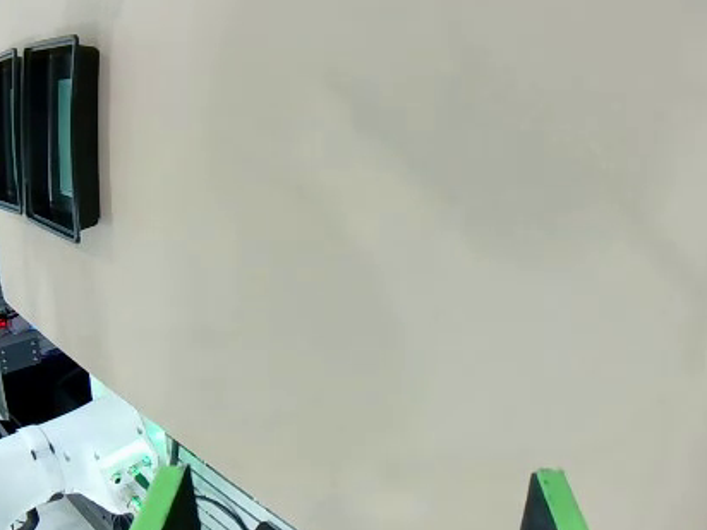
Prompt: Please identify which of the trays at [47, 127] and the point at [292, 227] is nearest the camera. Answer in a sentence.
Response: Between the trays at [47, 127] and the point at [292, 227], the lens is nearest to the point at [292, 227].

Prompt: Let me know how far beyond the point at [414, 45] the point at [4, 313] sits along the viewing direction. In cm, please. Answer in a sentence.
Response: The point at [4, 313] is more remote from the camera than the point at [414, 45] by 152.5 cm.

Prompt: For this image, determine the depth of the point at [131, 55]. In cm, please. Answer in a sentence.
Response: In this image, the depth of the point at [131, 55] is roughly 46.3 cm.

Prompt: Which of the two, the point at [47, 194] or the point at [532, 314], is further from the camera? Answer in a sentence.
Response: Given the point at [47, 194] and the point at [532, 314], the farther one from the lens is the point at [47, 194].

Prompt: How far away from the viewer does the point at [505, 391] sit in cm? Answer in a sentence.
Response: The point at [505, 391] sits 29.2 cm from the camera.

